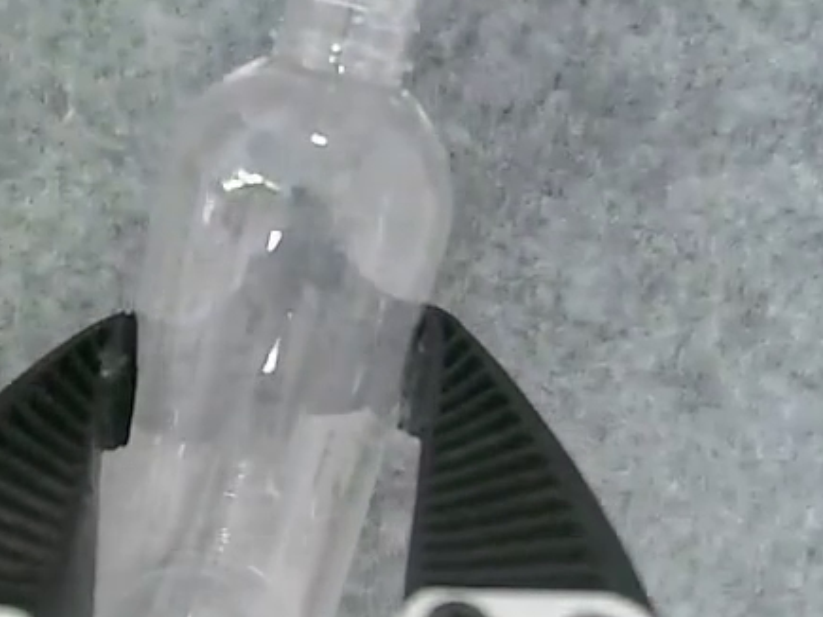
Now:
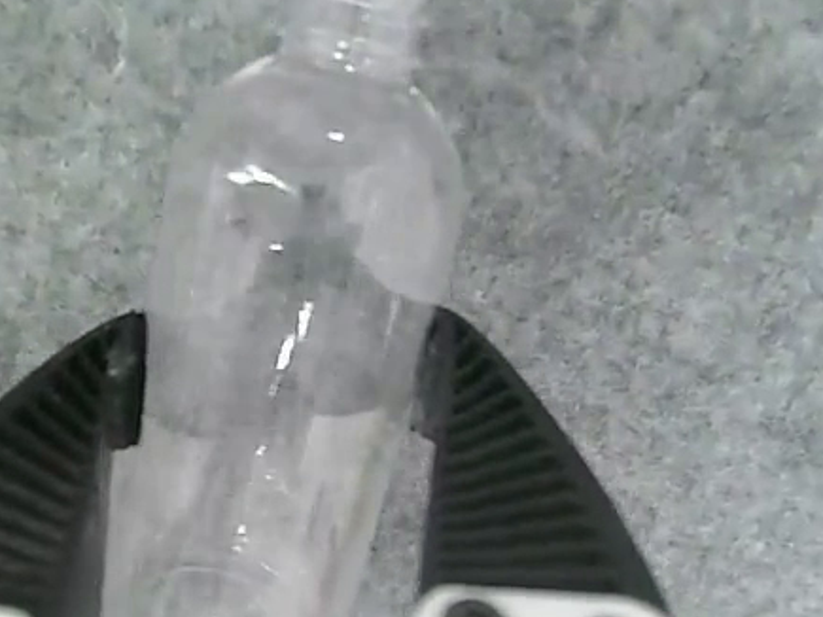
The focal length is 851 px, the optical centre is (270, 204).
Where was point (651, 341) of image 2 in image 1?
[550, 309]
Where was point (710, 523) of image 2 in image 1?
[630, 470]
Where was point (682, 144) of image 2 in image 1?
[548, 137]
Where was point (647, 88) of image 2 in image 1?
[512, 92]
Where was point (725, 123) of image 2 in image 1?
[581, 116]
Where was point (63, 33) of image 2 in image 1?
[19, 90]
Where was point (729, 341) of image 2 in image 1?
[617, 303]
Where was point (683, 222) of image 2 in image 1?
[560, 202]
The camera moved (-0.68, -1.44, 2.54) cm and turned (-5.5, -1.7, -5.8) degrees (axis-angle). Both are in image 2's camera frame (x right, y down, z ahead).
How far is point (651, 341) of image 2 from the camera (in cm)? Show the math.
In image 1: (550, 309)
Lens distortion: small
Without the rotation = (550, 309) rotated by (5.5, 1.7, 5.8) degrees = (568, 257)
Parallax in y = 257 - 341 = -84 px
Pixels from centre = 257 - 204 = 53 px
Depth = (focal length × move down - pixels from centre × move ahead) / parallax = (851 × (-1.44) - 53 × 2.54) / (-84) = (-1225.44 - 134.62) / (-84) = -1360.06 / (-84) = 16.2 cm
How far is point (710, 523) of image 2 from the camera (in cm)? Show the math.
In image 1: (630, 470)
Lens distortion: small
Without the rotation = (630, 470) rotated by (5.5, 1.7, 5.8) degrees = (626, 421)
Parallax in y = 421 - 523 = -102 px
Pixels from centre = 421 - 204 = 217 px
Depth = (focal length × move down - pixels from centre × move ahead) / parallax = (851 × (-1.44) - 217 × 2.54) / (-102) = (-1225.44 - 551.18) / (-102) = -1776.62 / (-102) = 17.4 cm
